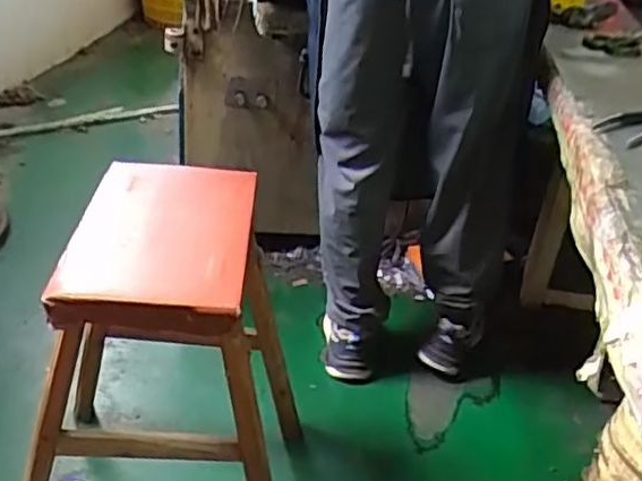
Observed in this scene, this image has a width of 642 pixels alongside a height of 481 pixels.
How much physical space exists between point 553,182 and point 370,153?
76.5 cm

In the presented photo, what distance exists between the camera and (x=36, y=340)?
1.549m

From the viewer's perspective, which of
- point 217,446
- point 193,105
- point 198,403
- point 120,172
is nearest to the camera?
point 217,446

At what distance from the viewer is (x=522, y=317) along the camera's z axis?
5.663 ft

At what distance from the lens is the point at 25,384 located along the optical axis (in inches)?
57.05

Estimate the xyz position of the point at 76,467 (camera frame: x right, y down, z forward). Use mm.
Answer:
(-408, 380, 1194)

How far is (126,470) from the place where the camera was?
3.895 feet

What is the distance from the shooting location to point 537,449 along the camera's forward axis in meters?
1.405

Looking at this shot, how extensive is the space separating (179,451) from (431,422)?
0.588m

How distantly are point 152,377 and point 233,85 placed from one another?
0.723 m

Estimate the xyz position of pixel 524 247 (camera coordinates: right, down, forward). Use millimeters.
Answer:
(592, 20, 2073)

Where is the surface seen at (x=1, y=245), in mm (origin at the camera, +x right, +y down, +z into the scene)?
(-809, 12, 1827)

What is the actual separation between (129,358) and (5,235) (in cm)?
62.4

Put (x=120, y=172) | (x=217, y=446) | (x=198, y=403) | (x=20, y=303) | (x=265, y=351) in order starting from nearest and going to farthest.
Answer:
(x=217, y=446) → (x=120, y=172) → (x=265, y=351) → (x=198, y=403) → (x=20, y=303)

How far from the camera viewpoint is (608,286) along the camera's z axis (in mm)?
665

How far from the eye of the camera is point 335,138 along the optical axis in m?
1.340

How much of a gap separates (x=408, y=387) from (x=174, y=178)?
2.244 ft

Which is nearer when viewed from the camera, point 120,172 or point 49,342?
point 120,172

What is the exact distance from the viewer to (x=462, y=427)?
1.434 meters

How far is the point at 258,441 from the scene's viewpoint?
3.372 feet

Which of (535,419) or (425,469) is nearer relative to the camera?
(425,469)

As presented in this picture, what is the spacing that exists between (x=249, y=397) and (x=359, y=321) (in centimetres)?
49.8

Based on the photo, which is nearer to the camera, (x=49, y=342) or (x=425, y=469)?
(x=425, y=469)
